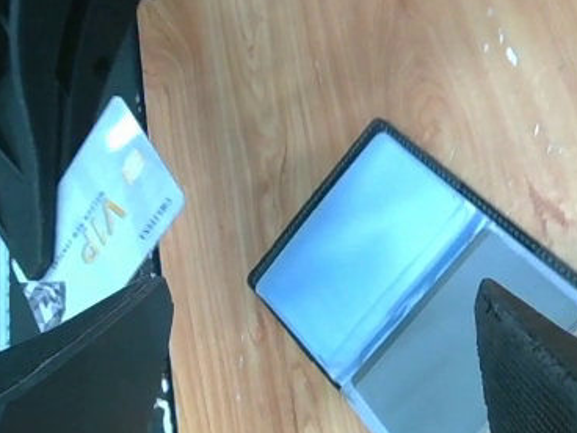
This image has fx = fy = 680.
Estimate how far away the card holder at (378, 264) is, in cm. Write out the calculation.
Real size ≈ 9.9 cm
Edges: (356, 411), (522, 231)
Size in pixels = sqrt((522 - 356)^2 + (411 - 231)^2) = 245 px
Distance from the camera = focal length * real size / size in pixels = 680 * 9.9 / 245 = 27.5 cm
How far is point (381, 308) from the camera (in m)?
0.29
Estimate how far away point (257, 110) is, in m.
0.36
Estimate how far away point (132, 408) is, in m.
0.12
